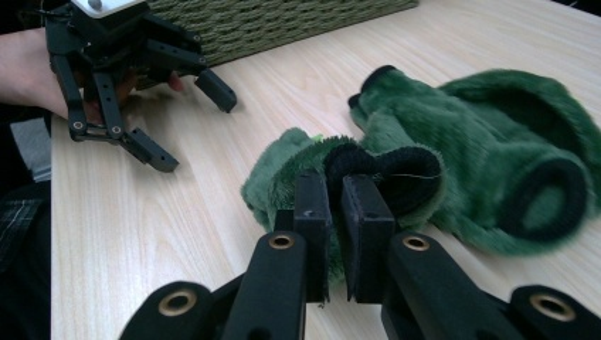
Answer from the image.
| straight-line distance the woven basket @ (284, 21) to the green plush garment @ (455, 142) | 24.6 centimetres |
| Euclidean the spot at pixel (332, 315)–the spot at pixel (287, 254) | 12.9 centimetres |
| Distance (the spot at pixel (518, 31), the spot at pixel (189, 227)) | 41.4 centimetres |
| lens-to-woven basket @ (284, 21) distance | 35.0 centimetres |
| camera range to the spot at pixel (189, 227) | 21.8 centimetres |
